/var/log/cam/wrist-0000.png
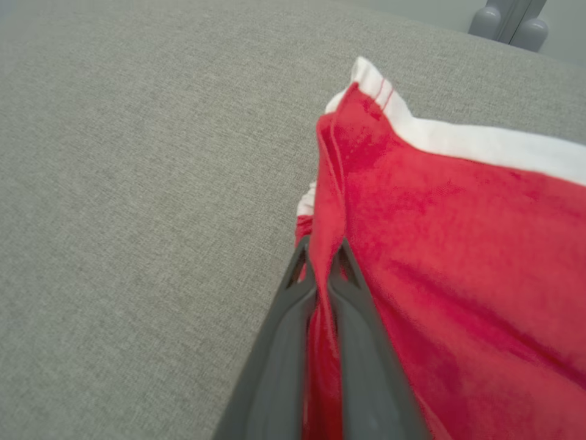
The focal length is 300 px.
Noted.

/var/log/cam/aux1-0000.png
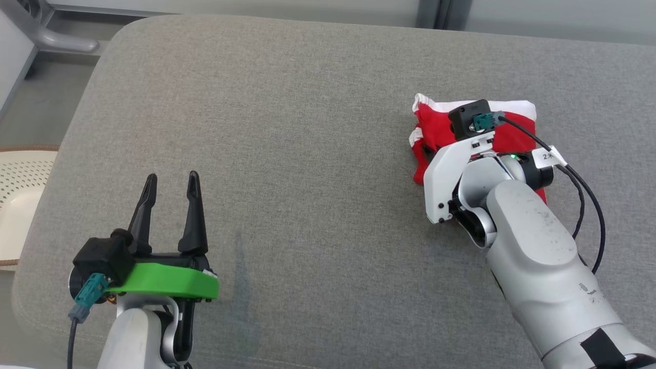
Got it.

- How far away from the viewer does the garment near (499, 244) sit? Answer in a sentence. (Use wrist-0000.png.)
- The camera is 13.5 cm from the garment near (499, 244).
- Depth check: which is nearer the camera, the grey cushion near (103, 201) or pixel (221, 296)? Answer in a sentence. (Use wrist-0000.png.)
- The closer one is pixel (221, 296).
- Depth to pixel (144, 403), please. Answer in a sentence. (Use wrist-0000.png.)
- It's 14.2 cm away.
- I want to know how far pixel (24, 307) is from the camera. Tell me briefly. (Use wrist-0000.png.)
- Around 17.2 cm.
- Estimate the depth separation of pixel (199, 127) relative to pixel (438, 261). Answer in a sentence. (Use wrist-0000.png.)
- Pixel (199, 127) is farther by 6.4 cm.
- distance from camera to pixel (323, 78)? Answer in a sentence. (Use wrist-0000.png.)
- The depth is 21.0 cm.
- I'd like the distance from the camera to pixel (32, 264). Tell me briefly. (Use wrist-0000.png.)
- Somewhere near 18.1 cm.
